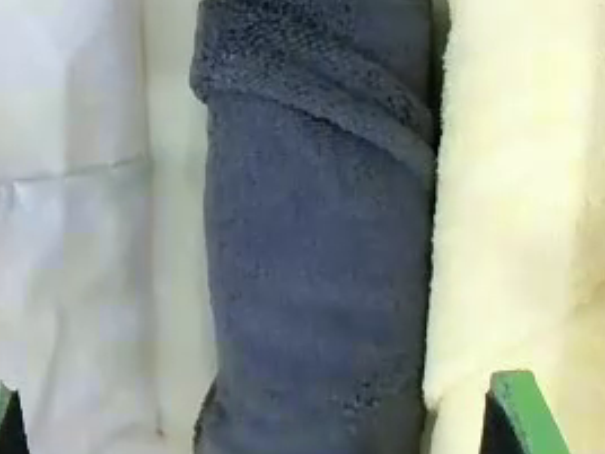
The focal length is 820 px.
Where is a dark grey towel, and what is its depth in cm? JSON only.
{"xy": [310, 229], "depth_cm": 24.4}
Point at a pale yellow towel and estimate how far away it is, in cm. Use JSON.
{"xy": [570, 181], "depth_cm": 20.3}
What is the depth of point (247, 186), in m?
0.247
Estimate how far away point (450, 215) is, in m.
0.231
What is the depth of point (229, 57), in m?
0.237
